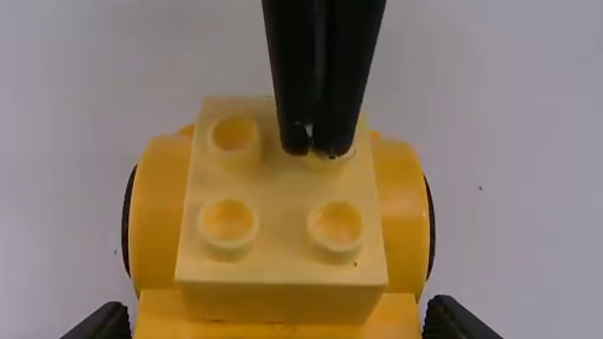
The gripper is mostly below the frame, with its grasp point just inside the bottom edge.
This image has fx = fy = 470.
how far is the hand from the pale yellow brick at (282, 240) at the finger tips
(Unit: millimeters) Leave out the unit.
31
